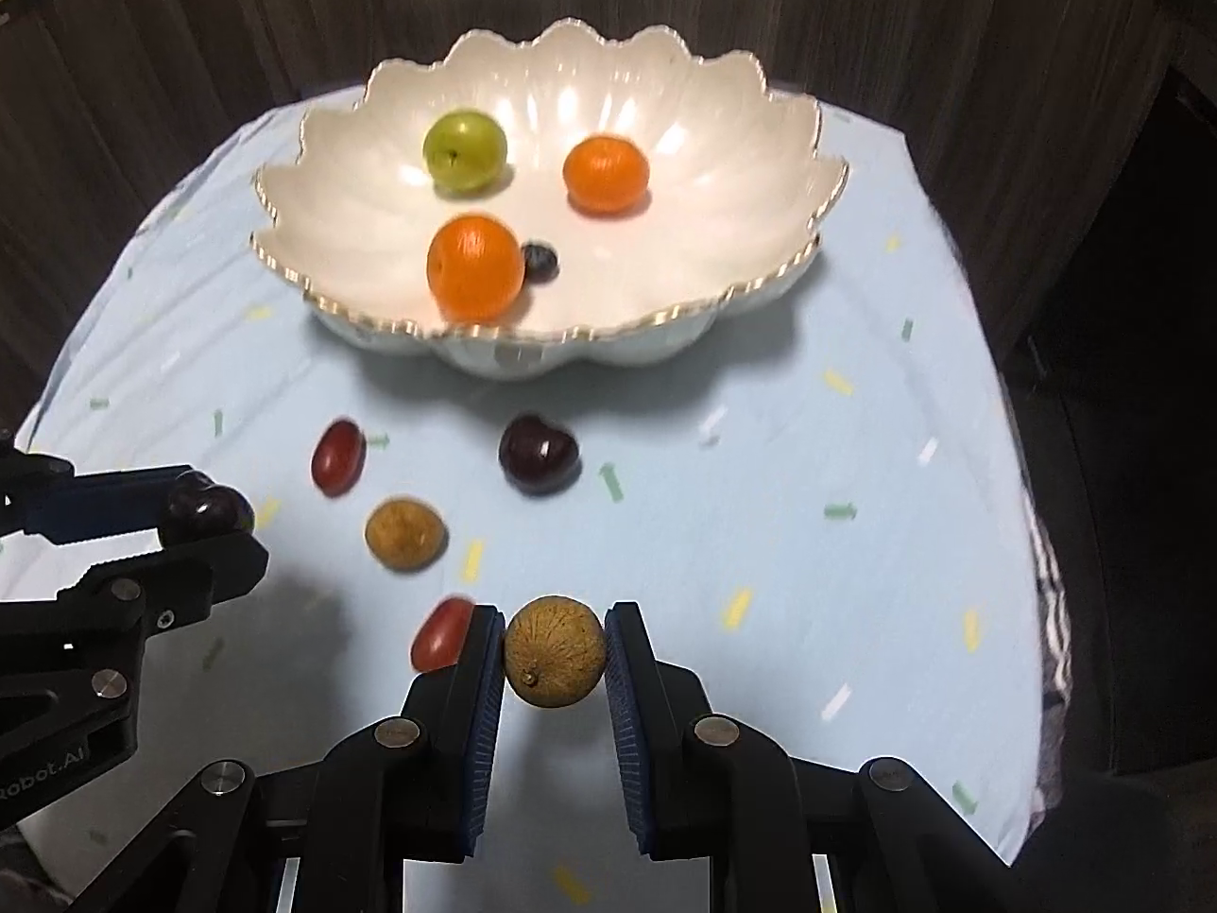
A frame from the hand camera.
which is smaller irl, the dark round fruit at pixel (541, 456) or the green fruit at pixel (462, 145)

the dark round fruit

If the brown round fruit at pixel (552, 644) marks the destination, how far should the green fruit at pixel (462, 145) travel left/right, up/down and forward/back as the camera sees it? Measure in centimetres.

5 centimeters to the right, 21 centimeters down and 17 centimeters back

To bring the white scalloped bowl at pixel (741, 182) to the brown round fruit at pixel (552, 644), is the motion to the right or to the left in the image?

left

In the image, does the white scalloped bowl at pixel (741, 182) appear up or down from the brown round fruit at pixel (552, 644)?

up

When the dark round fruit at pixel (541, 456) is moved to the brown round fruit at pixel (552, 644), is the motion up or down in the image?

down

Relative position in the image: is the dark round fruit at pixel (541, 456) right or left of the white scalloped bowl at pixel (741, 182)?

left

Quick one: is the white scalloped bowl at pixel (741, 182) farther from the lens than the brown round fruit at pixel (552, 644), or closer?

farther

